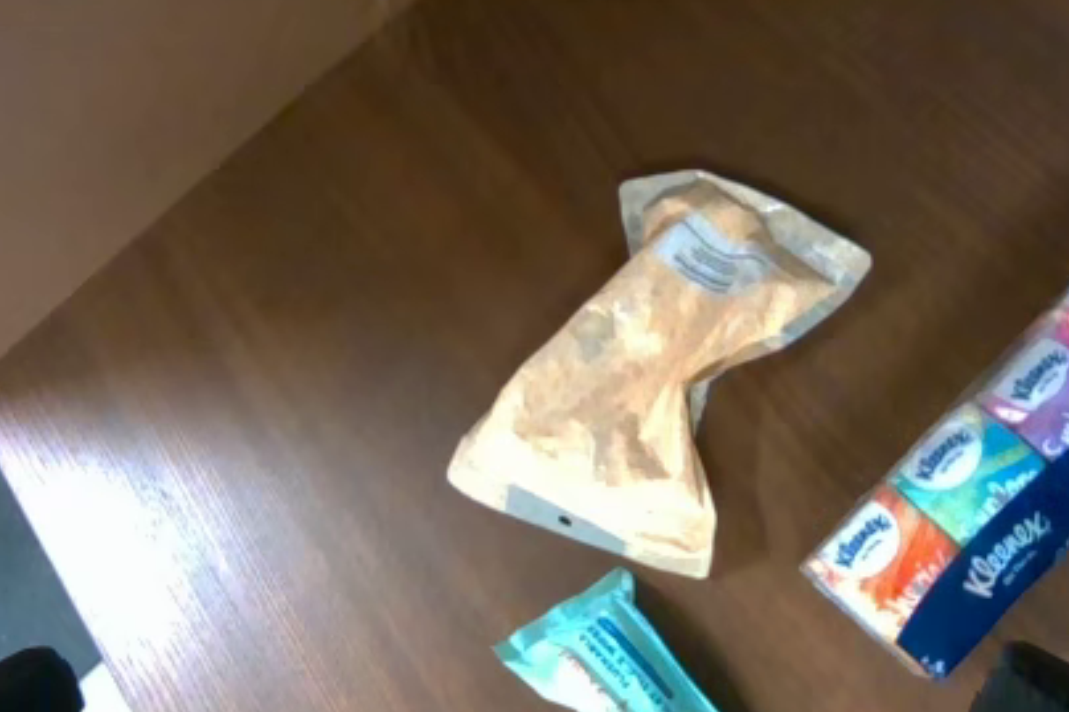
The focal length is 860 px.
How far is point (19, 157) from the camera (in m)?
0.476
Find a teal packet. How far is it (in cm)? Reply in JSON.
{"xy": [586, 655], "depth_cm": 40.8}
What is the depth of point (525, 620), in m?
0.458
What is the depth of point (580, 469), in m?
0.446
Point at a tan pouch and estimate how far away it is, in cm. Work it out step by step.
Position in the image: (578, 459)
Edges: (569, 536), (750, 192)
Apparent span = √((750 − 569)² + (536 − 192)²) = 389 px
True span ≈ 21.3 cm
Distance = focal length × true span ÷ apparent span = 860 × 21.3 ÷ 389 = 47.1 cm
